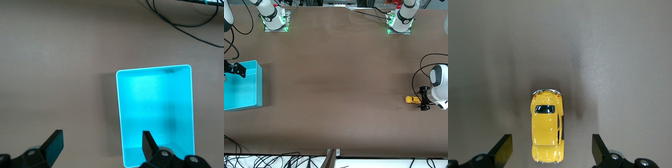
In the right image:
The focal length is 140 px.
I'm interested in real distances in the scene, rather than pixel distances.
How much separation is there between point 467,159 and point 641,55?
308 mm

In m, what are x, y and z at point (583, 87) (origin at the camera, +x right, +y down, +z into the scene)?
(0.032, 0.003, 0.195)

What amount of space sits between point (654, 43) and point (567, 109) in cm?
15.0

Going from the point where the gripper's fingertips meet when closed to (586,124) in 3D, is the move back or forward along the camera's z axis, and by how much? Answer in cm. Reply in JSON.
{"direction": "forward", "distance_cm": 3.8}

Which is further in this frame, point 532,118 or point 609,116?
point 609,116

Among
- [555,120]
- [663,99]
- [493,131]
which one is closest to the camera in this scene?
[555,120]

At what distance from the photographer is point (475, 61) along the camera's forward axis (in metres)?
0.20

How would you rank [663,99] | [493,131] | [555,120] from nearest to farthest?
1. [555,120]
2. [663,99]
3. [493,131]

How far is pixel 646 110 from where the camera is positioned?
0.19m

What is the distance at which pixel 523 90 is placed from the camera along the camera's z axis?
201mm

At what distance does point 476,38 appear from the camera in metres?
0.19

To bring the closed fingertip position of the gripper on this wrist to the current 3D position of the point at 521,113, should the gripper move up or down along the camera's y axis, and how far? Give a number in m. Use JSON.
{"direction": "up", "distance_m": 0.020}

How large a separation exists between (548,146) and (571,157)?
0.06m

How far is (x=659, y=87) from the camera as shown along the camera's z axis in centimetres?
18.8

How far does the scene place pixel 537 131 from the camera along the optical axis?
6.51 inches

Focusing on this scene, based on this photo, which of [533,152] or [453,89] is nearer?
[533,152]

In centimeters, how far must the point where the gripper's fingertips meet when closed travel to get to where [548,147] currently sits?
1.9

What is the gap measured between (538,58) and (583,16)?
8.3cm

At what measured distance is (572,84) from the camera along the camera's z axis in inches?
7.69

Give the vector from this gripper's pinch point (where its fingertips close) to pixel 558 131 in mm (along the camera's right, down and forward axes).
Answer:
(7, -4, 7)

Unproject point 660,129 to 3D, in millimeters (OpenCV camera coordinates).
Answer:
(145, 64, 196)

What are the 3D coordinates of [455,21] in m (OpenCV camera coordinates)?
(-0.149, -0.089, 0.189)

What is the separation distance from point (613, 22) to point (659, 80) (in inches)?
4.02

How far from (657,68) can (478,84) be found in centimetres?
25.8

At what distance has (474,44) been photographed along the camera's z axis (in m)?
0.19

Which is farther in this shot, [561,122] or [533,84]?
[533,84]

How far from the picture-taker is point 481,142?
0.702 ft
